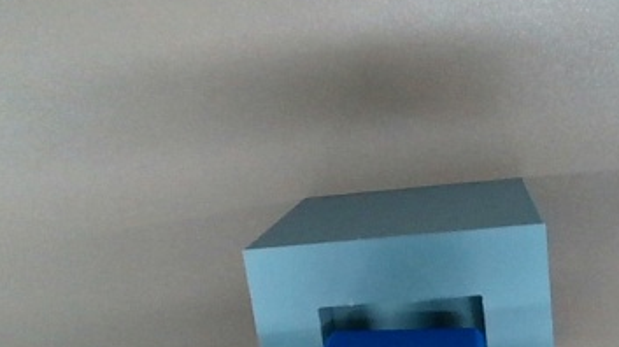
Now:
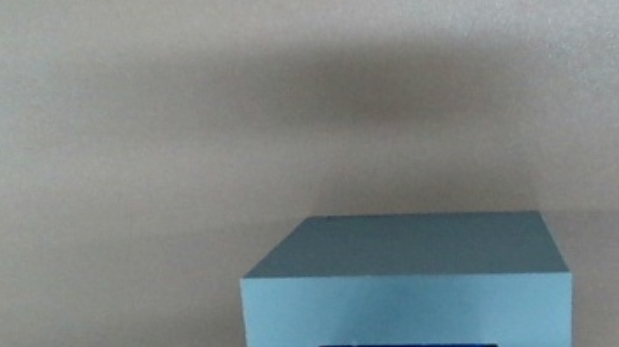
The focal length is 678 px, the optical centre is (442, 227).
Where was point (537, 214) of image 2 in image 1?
[520, 181]
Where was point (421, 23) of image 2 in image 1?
[401, 9]
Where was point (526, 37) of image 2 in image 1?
[500, 16]
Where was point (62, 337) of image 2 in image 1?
[82, 325]
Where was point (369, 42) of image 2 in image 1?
[353, 30]
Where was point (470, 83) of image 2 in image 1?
[450, 62]
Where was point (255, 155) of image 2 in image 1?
[252, 142]
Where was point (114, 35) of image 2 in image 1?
[115, 37]
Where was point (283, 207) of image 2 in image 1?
[282, 190]
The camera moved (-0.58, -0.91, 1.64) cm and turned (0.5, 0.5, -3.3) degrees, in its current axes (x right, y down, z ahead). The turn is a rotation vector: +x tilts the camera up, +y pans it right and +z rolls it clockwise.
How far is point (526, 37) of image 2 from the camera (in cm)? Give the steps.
In image 1: (500, 16)
Lens distortion: small
With the camera's turn undone = (500, 16) rotated by (-0.5, -0.5, 3.3) degrees = (506, 26)
Parallax in x = 506 - 526 = -20 px
Pixels from centre = 506 - 442 = 64 px
Depth = (focal length * move right - pixels from centre * move ahead) / parallax = (678 * (-0.58) - 64 * 1.64) / (-20) = (-393.24 - 104.96) / (-20) = -498.2 / (-20) = 24.9 cm
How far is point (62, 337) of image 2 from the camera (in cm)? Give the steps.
In image 1: (82, 325)
Lens distortion: small
With the camera's turn undone = (82, 325) rotated by (-0.5, -0.5, 3.3) degrees = (69, 310)
Parallax in y = 310 - 337 = -27 px
Pixels from centre = 310 - 227 = 83 px
Depth = (focal length * move down - pixels from centre * move ahead) / parallax = (678 * (-0.91) - 83 * 1.64) / (-27) = (-616.98 - 136.12) / (-27) = -753.1 / (-27) = 27.9 cm
